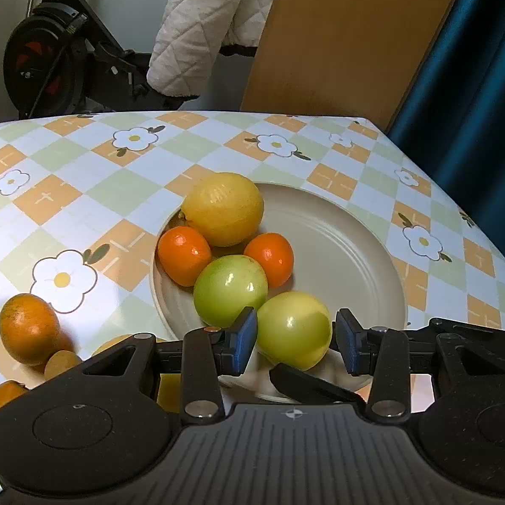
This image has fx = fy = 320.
how wide would u say the big yellow lemon at <223, 207> is
Reply in plain English.
=> The physical width of the big yellow lemon at <223, 207> comes out to 2.2 inches.
Report the depth value at the white quilt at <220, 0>. Reply in plain English.
=> From the look of it, the white quilt is 20.9 inches from the camera.
Of the two, the green apple at <232, 283> and the big yellow lemon at <223, 207>, which is closest to the camera? Reply in plain English.
=> Of the two, the green apple at <232, 283> and the big yellow lemon at <223, 207>, the one nearest the camera is the green apple.
